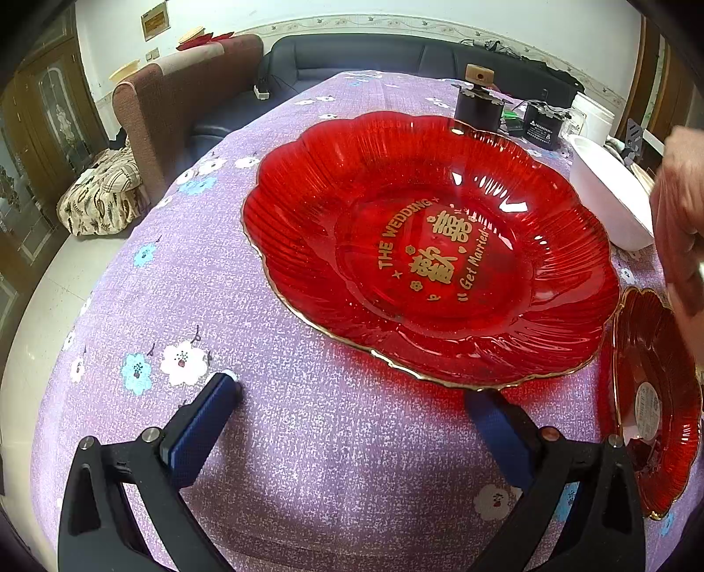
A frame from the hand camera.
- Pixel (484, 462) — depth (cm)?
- ~9.2 centimetres
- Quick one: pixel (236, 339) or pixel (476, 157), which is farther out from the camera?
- pixel (476, 157)
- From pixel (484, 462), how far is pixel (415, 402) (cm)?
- ~4.4 centimetres
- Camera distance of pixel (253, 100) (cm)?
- ~106.2 centimetres
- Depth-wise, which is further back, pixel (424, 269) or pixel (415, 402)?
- pixel (424, 269)
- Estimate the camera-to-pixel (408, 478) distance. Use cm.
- ~9.1 centimetres
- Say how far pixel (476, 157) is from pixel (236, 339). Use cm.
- ~19.8 centimetres
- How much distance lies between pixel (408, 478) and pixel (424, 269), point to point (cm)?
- ~10.7 centimetres
